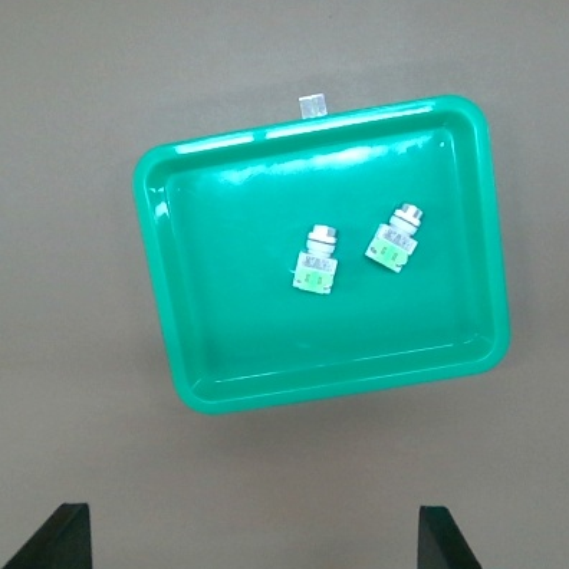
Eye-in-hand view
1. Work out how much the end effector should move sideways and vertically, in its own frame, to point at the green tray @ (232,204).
Move the gripper 0.049 m to the left and 0.129 m up.
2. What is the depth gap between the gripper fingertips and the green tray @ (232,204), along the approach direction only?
The green tray @ (232,204) is 0.396 m ahead.
